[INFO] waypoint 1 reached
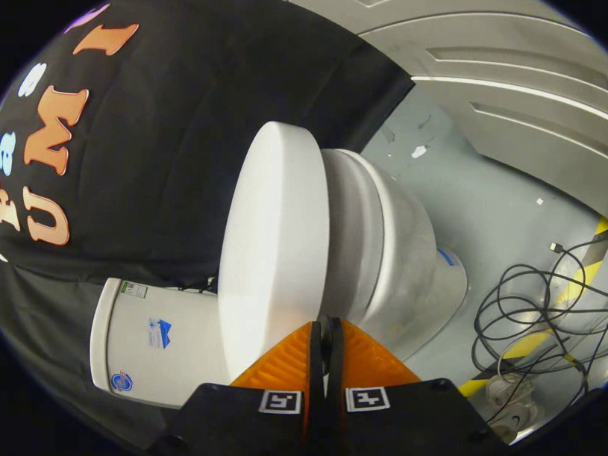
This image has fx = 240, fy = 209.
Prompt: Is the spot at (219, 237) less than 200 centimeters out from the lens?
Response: Yes

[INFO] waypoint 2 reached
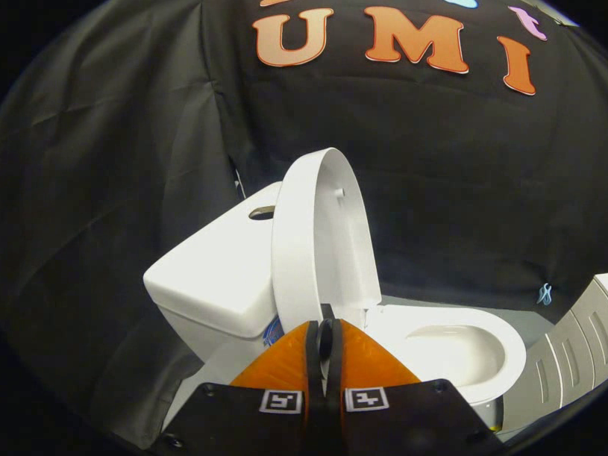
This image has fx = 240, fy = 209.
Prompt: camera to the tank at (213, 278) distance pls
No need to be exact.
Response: 21 centimeters

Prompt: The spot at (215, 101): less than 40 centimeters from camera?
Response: No

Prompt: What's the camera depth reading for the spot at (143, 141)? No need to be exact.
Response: 66 centimeters

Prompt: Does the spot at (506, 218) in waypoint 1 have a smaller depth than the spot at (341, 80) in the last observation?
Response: Yes

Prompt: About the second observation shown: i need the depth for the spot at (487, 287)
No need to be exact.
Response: 98 centimeters

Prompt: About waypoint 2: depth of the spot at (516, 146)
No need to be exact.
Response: 62 centimeters

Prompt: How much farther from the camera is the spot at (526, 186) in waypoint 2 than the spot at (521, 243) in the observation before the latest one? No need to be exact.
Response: 29 centimeters

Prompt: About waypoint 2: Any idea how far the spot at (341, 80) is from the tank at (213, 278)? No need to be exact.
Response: 89 centimeters

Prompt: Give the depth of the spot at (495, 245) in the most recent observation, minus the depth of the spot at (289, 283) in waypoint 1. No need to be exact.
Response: 72 centimeters

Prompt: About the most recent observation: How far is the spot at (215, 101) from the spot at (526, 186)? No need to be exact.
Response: 138 centimeters

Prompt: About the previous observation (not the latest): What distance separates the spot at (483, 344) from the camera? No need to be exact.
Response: 37 centimeters

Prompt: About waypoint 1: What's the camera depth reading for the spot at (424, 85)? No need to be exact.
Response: 30 centimeters

